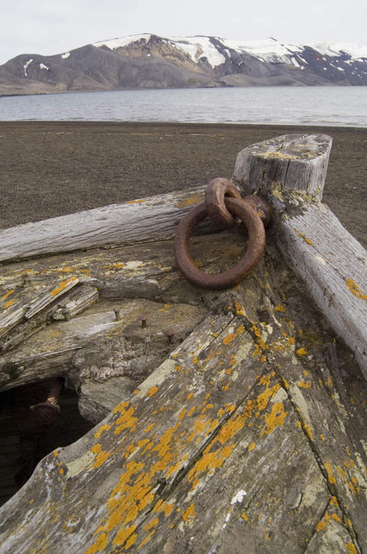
Prompt: From where this photo was taken, how far away is the metal bolt at pixel (50,402)?
Response: About 72.9 centimetres

Prompt: Taking pixel (303,233) as the closer one, how much farther is pixel (69,252)?
Response: About 13.8 centimetres

Prompt: Where along the depth axis is pixel (267,337), counting from the camera?
Response: About 67.9 centimetres

Prompt: Estimate the distance from the camera to pixel (346,443).
Response: About 58.3 centimetres

